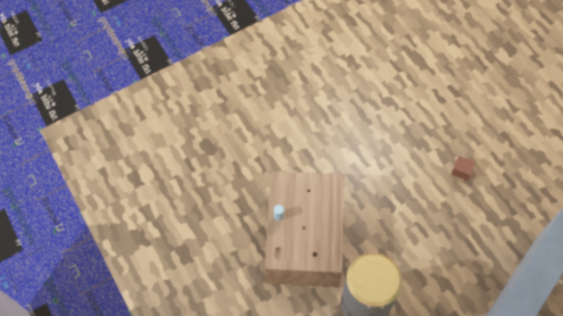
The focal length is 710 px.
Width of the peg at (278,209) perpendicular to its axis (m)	0.013
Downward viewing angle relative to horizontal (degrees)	64
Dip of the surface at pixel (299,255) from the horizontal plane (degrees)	0
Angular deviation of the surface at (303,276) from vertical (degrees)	0
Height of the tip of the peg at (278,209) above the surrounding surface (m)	0.024
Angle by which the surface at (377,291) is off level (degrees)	0
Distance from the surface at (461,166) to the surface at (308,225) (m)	0.251
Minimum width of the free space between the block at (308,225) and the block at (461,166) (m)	0.164
